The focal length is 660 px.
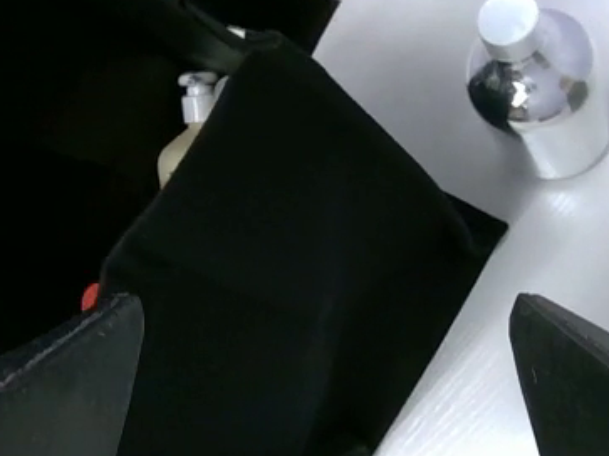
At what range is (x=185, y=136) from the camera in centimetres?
48.2

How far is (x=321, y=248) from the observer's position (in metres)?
0.287

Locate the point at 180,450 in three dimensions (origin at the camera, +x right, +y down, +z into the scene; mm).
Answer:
(-53, 94, 281)

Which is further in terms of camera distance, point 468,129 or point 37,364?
point 468,129

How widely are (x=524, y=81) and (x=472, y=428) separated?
234mm

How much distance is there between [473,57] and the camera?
0.372m

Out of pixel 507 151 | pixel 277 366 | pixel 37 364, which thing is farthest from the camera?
pixel 507 151

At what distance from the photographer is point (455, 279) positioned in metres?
0.452

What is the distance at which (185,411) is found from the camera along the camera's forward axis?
275mm

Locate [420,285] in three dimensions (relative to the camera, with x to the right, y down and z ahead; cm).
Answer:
(7.4, 3.7, 41.9)

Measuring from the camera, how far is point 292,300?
292 mm

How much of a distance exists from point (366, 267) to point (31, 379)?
0.795 ft

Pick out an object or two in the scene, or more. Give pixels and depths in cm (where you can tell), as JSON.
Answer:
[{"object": "dull beige pump", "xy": [195, 109]}, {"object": "small clear silver-capped bottle", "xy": [539, 91]}, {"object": "black boxy canvas bag", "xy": [294, 235], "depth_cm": 27.1}]

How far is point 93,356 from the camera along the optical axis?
0.401 ft

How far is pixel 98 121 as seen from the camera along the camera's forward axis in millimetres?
430

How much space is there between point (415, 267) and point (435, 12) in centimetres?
24.2

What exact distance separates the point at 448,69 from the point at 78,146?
279 mm

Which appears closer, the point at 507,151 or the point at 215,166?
the point at 215,166
